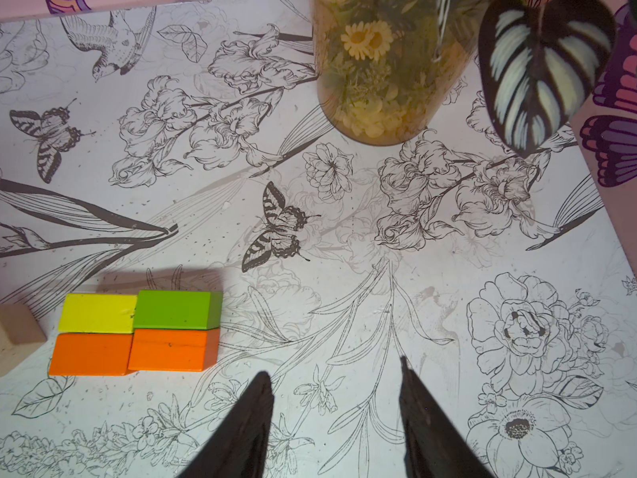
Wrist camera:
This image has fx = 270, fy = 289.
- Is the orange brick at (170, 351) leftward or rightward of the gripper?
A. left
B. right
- A
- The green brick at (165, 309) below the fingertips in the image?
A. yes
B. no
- B
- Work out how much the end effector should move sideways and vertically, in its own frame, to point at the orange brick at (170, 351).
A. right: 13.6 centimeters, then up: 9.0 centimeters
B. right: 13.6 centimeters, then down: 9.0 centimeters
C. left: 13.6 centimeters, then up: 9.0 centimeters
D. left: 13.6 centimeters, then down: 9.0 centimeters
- D
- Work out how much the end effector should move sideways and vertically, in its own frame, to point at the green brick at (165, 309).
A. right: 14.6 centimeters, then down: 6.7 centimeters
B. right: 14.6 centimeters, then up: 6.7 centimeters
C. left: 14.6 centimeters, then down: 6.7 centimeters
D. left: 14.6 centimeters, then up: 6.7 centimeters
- C
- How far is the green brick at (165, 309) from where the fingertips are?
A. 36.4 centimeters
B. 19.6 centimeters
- B
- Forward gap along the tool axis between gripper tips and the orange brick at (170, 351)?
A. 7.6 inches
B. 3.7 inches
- B
